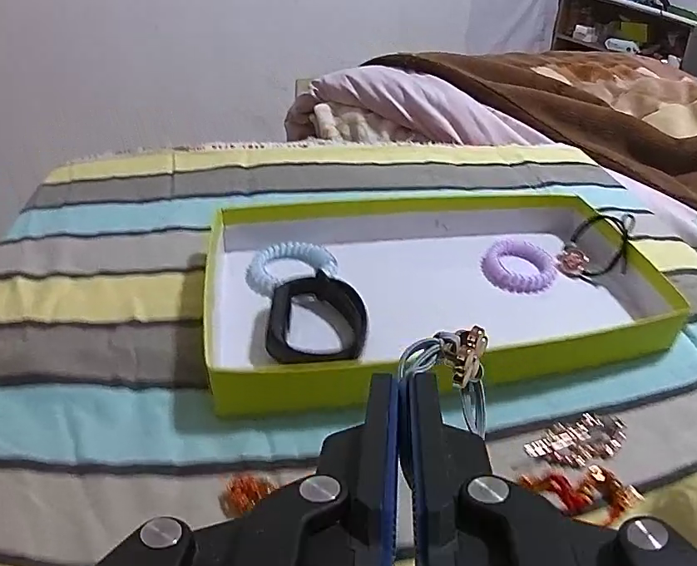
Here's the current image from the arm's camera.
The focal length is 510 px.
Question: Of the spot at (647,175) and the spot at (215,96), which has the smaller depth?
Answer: The spot at (647,175)

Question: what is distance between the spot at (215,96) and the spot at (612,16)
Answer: Approximately 205.7 cm

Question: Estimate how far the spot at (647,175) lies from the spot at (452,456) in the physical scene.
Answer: Approximately 71.4 cm

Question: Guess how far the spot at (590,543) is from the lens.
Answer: Approximately 6.6 cm

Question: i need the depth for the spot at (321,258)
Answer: Approximately 33.5 cm

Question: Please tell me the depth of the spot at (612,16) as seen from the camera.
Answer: Approximately 210.2 cm

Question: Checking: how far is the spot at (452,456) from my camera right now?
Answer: Approximately 9.0 cm

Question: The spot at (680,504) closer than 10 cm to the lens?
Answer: No

